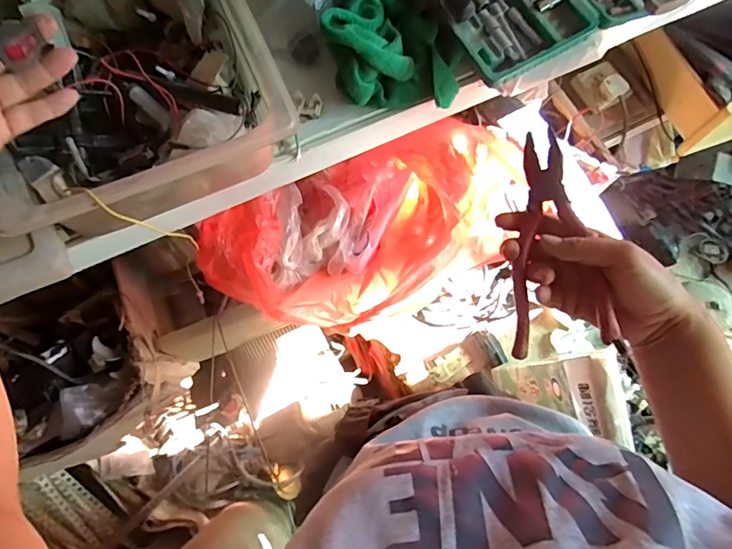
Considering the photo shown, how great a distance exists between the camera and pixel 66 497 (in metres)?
1.123

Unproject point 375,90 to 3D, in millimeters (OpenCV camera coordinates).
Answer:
(10, -198, 507)

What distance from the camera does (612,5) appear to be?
473 millimetres

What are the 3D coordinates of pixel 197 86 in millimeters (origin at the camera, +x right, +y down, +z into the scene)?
(-168, -188, 468)

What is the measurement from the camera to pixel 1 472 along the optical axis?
28.2 centimetres

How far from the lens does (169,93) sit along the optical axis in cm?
45.1

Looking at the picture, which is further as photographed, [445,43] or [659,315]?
[445,43]

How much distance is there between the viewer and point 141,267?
0.726 metres

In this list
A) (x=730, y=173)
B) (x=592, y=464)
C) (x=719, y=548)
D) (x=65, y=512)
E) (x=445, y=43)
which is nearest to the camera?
(x=719, y=548)

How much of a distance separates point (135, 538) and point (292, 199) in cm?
106.1

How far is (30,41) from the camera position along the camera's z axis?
0.952 feet

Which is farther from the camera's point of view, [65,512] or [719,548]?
[65,512]

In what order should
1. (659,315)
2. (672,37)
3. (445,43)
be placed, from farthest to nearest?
(672,37)
(445,43)
(659,315)

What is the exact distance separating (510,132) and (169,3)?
1.774 feet

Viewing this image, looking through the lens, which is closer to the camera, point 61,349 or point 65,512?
point 61,349

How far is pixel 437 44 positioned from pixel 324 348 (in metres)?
0.833

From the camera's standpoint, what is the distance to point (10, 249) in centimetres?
41.1

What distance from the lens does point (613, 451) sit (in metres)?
0.294

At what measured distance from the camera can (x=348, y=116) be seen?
1.724 feet

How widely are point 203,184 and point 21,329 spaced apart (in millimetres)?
515

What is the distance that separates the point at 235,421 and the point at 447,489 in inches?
45.30

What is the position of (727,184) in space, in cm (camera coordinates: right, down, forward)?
(102.0, -25.7, 136.6)

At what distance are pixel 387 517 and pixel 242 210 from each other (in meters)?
0.436
